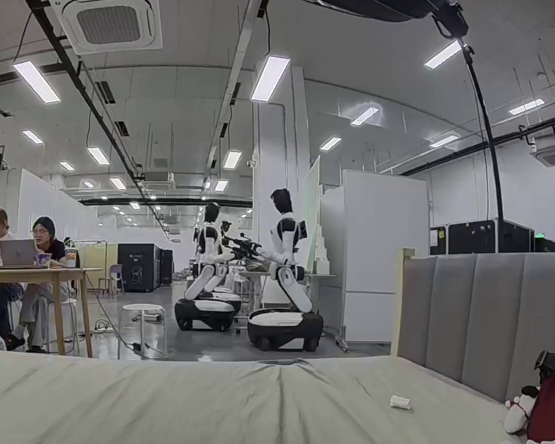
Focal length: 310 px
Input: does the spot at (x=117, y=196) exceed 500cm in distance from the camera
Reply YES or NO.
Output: YES
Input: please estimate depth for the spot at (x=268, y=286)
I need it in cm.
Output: It's 381.0cm away.
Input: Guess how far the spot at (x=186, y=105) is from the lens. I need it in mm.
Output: It's about 7390mm away.
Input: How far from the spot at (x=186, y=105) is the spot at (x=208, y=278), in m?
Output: 5.425m or so.
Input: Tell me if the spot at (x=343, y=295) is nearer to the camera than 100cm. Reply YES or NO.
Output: NO
